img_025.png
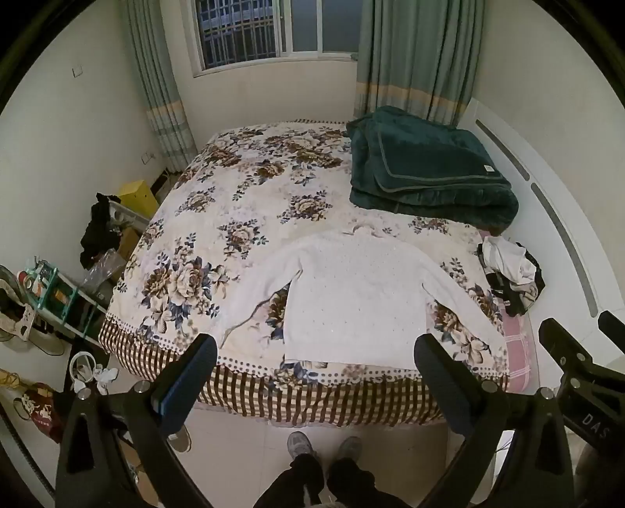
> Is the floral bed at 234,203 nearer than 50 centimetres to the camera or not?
No.
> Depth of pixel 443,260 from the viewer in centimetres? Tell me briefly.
87.0 centimetres.
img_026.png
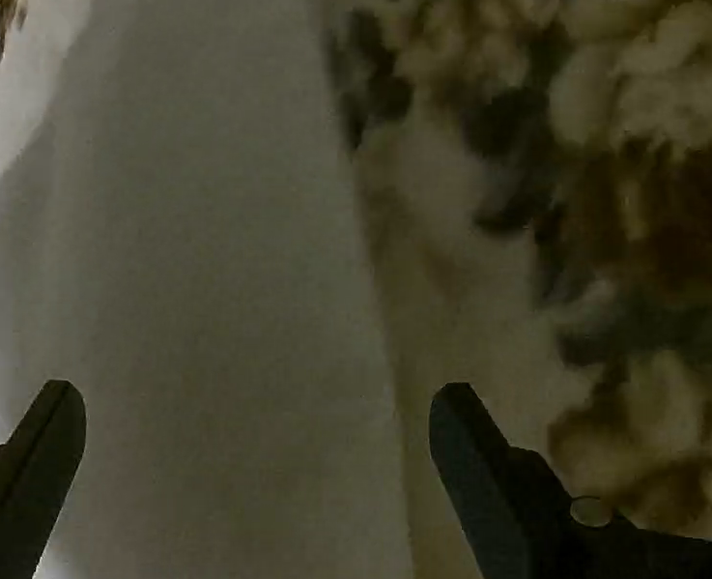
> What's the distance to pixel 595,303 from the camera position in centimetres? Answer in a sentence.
Pixel 595,303 sits about 15.3 centimetres away.
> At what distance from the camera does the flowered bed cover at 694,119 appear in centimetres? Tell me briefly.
Estimated at 13.2 centimetres.
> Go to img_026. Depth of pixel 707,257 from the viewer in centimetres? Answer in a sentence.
It's 13.7 centimetres away.
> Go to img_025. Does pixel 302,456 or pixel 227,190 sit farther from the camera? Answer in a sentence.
Pixel 227,190 is farther.
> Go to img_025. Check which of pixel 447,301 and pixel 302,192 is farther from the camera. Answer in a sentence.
Pixel 302,192, it's more distant.
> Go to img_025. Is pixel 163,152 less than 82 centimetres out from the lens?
No.
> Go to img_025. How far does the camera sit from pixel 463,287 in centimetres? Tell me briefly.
About 80.1 centimetres.
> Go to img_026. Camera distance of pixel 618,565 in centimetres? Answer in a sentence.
The camera is 6.9 centimetres from pixel 618,565.
